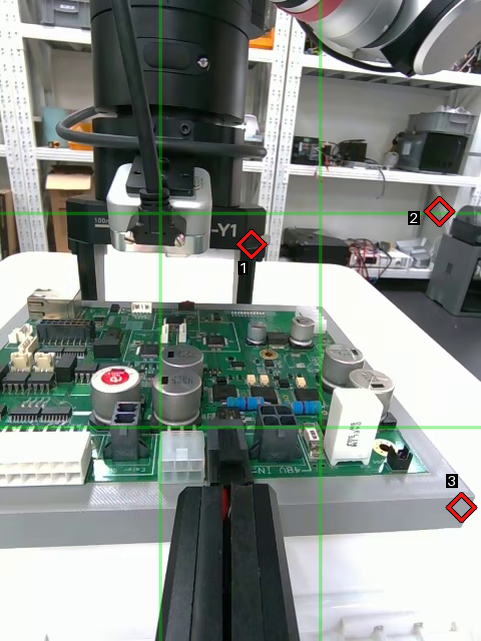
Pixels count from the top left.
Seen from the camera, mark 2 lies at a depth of 2801mm.
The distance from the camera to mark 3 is 128mm.
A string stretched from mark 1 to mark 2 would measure 3038mm.
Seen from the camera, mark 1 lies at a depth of 231mm.
